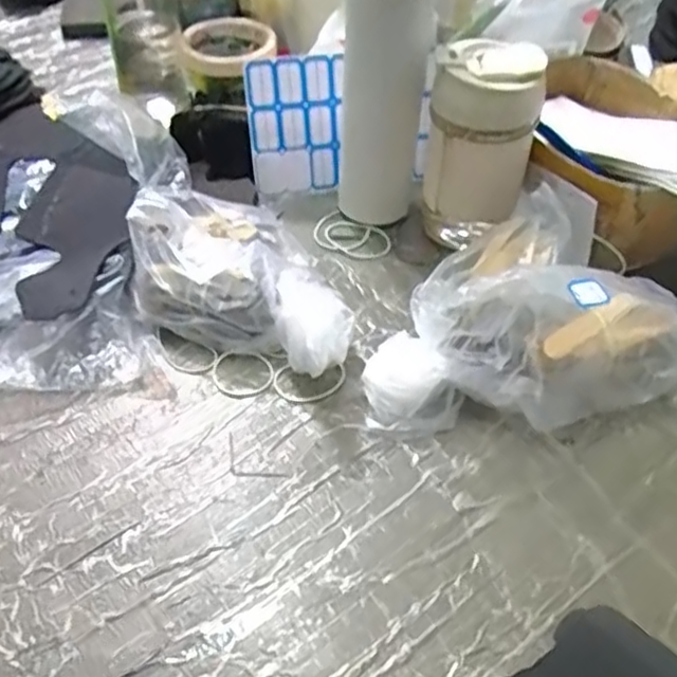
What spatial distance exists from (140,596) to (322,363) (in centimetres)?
17.6

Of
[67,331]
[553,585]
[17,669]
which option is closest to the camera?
[17,669]

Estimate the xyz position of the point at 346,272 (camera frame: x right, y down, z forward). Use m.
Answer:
(0.007, -0.055, 0.593)

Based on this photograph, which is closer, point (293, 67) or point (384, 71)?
point (384, 71)

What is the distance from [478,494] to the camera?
0.453 metres

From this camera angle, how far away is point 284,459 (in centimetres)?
46.8

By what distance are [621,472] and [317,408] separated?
0.203 meters

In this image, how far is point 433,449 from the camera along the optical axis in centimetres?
47.4

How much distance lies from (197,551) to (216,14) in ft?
1.837

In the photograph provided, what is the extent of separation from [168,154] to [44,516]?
0.327m

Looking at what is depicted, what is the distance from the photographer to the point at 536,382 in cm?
46.1

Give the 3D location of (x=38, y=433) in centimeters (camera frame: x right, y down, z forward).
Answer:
(-19.9, 6.3, 47.7)

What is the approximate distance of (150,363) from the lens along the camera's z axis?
0.511 metres

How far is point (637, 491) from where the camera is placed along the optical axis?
1.487 feet

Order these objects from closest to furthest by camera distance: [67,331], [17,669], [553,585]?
[17,669] → [553,585] → [67,331]

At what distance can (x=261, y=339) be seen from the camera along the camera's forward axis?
0.522 meters

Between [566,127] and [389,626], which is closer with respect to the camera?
[389,626]

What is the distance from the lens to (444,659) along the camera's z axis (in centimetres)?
38.3

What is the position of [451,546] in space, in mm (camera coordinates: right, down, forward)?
(67, 124, 428)

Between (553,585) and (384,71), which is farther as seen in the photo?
(384,71)

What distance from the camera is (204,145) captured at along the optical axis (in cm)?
65.7

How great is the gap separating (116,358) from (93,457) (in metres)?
0.079

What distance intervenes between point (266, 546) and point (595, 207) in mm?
339
